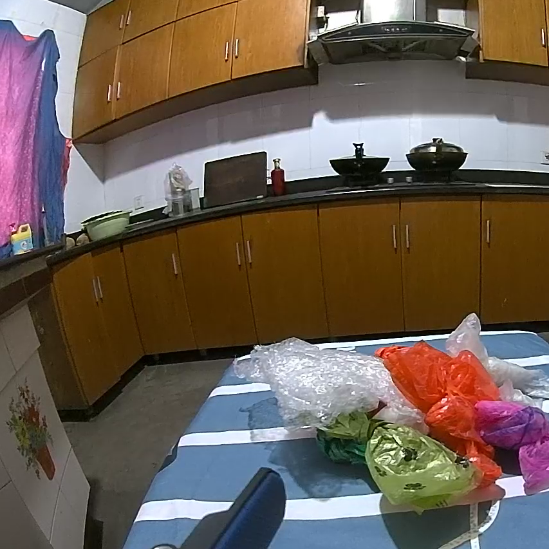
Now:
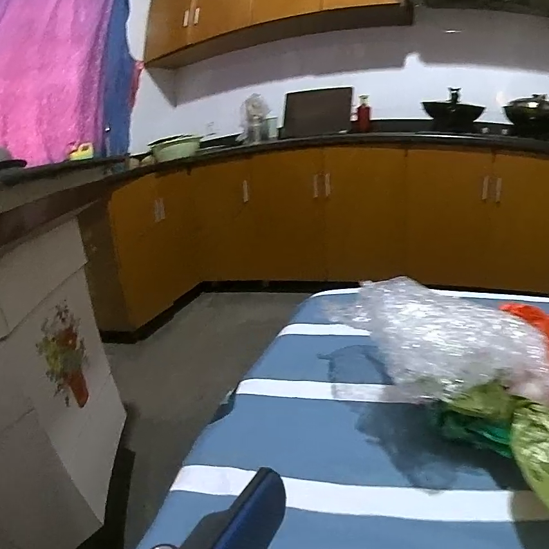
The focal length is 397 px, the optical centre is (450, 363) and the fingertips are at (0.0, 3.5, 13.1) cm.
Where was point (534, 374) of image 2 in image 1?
[384, 400]
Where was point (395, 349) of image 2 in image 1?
[280, 394]
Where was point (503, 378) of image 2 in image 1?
[362, 407]
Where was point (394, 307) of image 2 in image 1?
[280, 363]
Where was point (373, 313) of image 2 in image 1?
[264, 369]
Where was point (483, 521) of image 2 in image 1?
[356, 516]
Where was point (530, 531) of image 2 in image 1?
[394, 520]
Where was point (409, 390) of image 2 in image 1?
[294, 425]
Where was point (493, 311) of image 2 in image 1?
[357, 356]
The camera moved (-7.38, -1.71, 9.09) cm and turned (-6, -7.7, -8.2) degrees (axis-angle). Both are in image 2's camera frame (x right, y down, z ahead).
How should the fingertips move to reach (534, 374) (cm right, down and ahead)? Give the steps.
In image 1: (384, 400)
Lens distortion: small
Corrected for the turn = (384, 400) rotated by (6, 7.7, 8.2) degrees = (436, 352)
Shift in x = 436 - 534 = -98 px
Pixels from centre = 436 - 450 = -14 px
Depth = (focal length × move right - pixels from centre × move ahead) / shift = (397 × (-7.38) - (-14) × 9.09) / (-98) = (-2929.86 - (-127.26)) / (-98) = -2802.6 / (-98) = 28.6 cm
Right of the camera = (x - centre x) × depth / focal length = (534 - 450) × 28.6 / 397 = 6.1 cm
Down from the camera = (y - centre y) × depth / focal length = (374 - 363) × 28.6 / 397 = 0.8 cm
From the fingertips = (right, down, depth) - fingertips = (6.1, 0.8, 28.6) - (0.0, 3.5, 13.1) = (6.1, -2.7, 15.5) cm
Between the fingers? no
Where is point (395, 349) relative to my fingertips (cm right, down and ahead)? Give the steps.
In image 1: (280, 394)
Lens distortion: too large to triangulate
Depth by eye ≈ 28.4 cm
Right of the camera = (x - centre x) × depth / focal length = (395 - 450) × 28.4 / 397 = -3.9 cm
Down from the camera = (y - centre y) × depth / focal length = (349 - 363) × 28.4 / 397 = -1.0 cm
From the fingertips = (right, down, depth) - fingertips = (-3.9, -1.0, 28.4) - (0.0, 3.5, 13.1) = (-3.9, -4.5, 15.3) cm
Between the fingers? no
